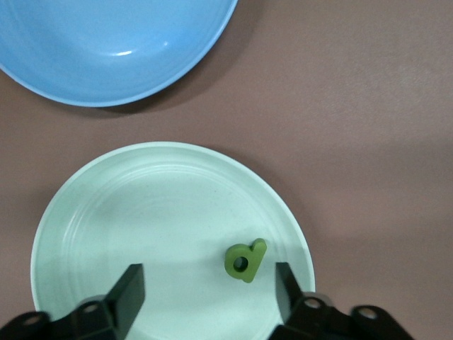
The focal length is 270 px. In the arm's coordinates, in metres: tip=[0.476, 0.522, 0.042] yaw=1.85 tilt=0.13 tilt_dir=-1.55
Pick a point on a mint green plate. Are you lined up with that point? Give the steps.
Mint green plate: at (141, 212)
Spot straight below the gripper: (219, 246)
Error right in the image ≈ -0.059 m
Error up in the image ≈ 0.025 m
Image right, in the arm's axes = (cos(yaw), sin(yaw)) = (cos(1.85), sin(1.85)) = (-0.276, 0.961)
Image up, in the arm's axes = (-sin(yaw), cos(yaw)) = (-0.961, -0.276)
Move = error right * image right + error up * image up = -0.059 * (-0.276, 0.961) + 0.025 * (-0.961, -0.276) = (-0.008, -0.064) m
Goal = tip + move = (0.476, 0.522) + (-0.008, -0.064) = (0.468, 0.458) m
Distance to move = sqrt((-0.008)^2 + (-0.064)^2) = 0.064 m
Lined up (within 0.02 m)? 0.064 >= 0.02, so no
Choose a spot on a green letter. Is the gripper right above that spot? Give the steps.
Green letter: at (244, 260)
Spot straight below the gripper: (219, 246)
Error right in the image ≈ 0.018 m
Error up in the image ≈ -0.008 m
Image right, in the arm's axes = (cos(yaw), sin(yaw)) = (cos(1.85), sin(1.85)) = (-0.276, 0.961)
Image up, in the arm's axes = (-sin(yaw), cos(yaw)) = (-0.961, -0.276)
Move = error right * image right + error up * image up = 0.018 * (-0.276, 0.961) + (-0.008) * (-0.961, -0.276) = (0.003, 0.020) m
Goal = tip + move = (0.476, 0.522) + (0.003, 0.020) = (0.479, 0.542) m
Distance to move = sqrt(0.003^2 + 0.020^2) = 0.02022 m
Lined up (within 0.02 m)? 0.02022 >= 0.02, so no
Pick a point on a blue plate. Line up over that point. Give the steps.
Blue plate: at (106, 42)
Spot straight below the gripper: (219, 246)
Error right in the image ≈ -0.080 m
Error up in the image ≈ 0.151 m
Image right, in the arm's axes = (cos(yaw), sin(yaw)) = (cos(1.85), sin(1.85)) = (-0.276, 0.961)
Image up, in the arm's axes = (-sin(yaw), cos(yaw)) = (-0.961, -0.276)
Move = error right * image right + error up * image up = -0.080 * (-0.276, 0.961) + 0.151 * (-0.961, -0.276) = (-0.123, -0.119) m
Goal = tip + move = (0.476, 0.522) + (-0.123, -0.119) = (0.353, 0.403) m
Distance to move = sqrt((-0.123)^2 + (-0.119)^2) = 0.171 m
Lined up before the move (within 0.02 m)? 0.171 >= 0.02, so no
